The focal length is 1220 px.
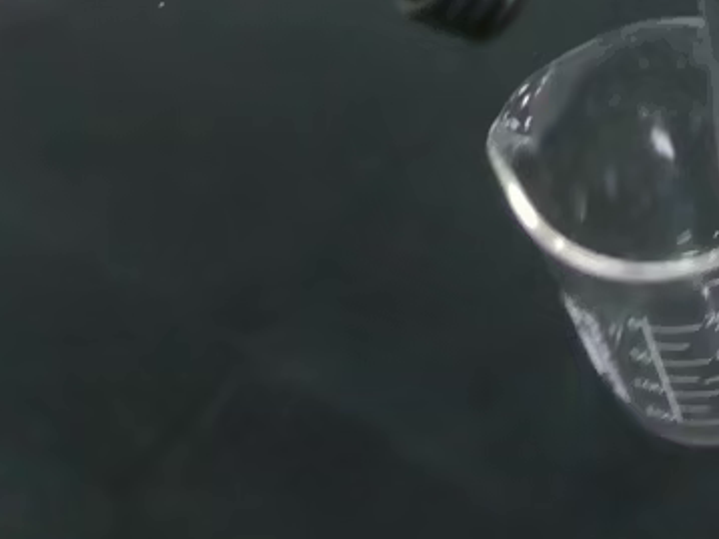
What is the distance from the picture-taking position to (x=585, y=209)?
0.303 metres

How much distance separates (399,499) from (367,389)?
0.037m

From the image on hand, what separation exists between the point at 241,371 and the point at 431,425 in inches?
2.67

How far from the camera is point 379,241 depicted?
1.297 ft

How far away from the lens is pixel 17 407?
0.412 meters

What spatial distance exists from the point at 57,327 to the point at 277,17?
5.58 inches

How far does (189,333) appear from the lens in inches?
15.87

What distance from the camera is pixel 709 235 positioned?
325 millimetres

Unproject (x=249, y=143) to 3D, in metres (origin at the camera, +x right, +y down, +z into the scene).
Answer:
(-0.039, -0.045, 0.438)

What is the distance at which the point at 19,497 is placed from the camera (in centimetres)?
39.3

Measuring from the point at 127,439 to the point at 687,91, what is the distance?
0.675ft

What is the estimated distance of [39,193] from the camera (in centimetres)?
46.1

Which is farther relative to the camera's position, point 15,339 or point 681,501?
point 15,339

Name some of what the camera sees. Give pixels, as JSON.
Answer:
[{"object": "clear glass beaker", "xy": [693, 253]}]

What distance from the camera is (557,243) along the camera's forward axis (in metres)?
0.254

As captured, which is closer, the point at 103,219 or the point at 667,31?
the point at 667,31

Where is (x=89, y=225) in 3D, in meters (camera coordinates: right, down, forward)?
(-0.095, -0.016, 0.444)

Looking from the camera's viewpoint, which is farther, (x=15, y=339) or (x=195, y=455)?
(x=15, y=339)
